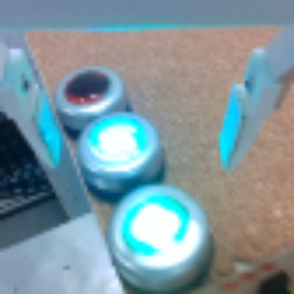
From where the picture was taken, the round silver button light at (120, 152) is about 0.280m away.
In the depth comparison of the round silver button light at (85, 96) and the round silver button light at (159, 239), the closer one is the round silver button light at (159, 239).
